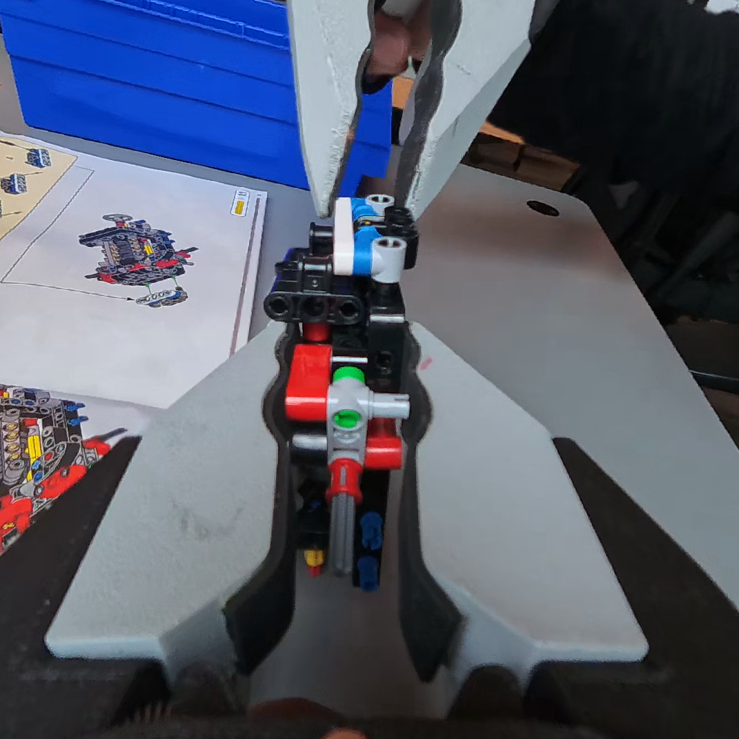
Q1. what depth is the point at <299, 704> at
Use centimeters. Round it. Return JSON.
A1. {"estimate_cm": 16}

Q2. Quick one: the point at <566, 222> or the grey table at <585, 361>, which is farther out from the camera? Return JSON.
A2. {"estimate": "point at <566, 222>"}

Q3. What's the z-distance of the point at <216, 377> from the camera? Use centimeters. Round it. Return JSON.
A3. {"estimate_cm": 11}

